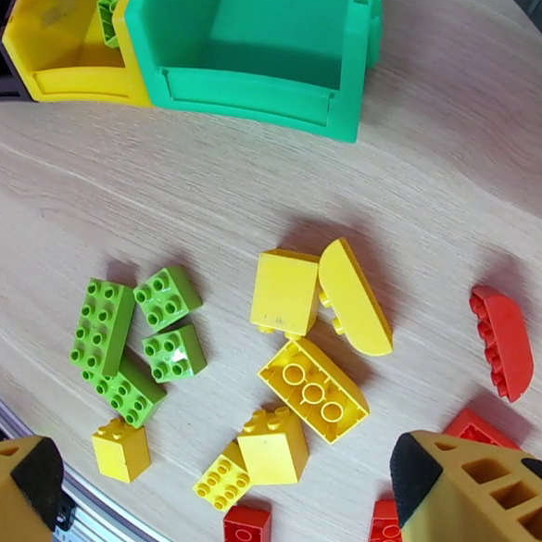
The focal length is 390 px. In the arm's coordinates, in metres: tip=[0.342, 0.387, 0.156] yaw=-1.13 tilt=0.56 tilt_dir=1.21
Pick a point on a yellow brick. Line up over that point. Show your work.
Yellow brick: pixel (273, 448)
Where the gripper would land: (324, 333)
Gap right in the image ≈ -0.020 m
Gap up in the image ≈ -0.066 m
Image right, in the arm's axes = (cos(yaw), sin(yaw)) = (cos(-1.13), sin(-1.13)) = (0.427, -0.904)
Image up, in the arm's axes = (-sin(yaw), cos(yaw)) = (0.904, 0.427)
Move = gap right × image right + gap up × image up = -0.020 × (0.427, -0.904) + (-0.066) × (0.904, 0.427) = (-0.068, -0.010) m
Target = tip + move = (0.342, 0.387) + (-0.068, -0.010) = (0.274, 0.377) m
Length of the move = √((-0.068)² + (-0.010)²) = 0.069 m
Lined up to begin with (within 0.02 m)? 0.069 ≥ 0.02, so no
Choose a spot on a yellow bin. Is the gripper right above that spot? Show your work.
Yellow bin: pixel (60, 56)
Where the gripper would land: (324, 333)
Gap right in the image ≈ -0.189 m
Gap up in the image ≈ 0.205 m
Image right, in the arm's axes = (cos(yaw), sin(yaw)) = (cos(-1.13), sin(-1.13)) = (0.427, -0.904)
Image up, in the arm's axes = (-sin(yaw), cos(yaw)) = (0.904, 0.427)
Move = gap right × image right + gap up × image up = -0.189 × (0.427, -0.904) + 0.205 × (0.904, 0.427) = (0.105, 0.258) m
Target = tip + move = (0.342, 0.387) + (0.105, 0.258) = (0.447, 0.645) m
Length of the move = √(0.105² + 0.258²) = 0.279 m
Lined up (within 0.02 m)? 0.279 ≥ 0.02, so no
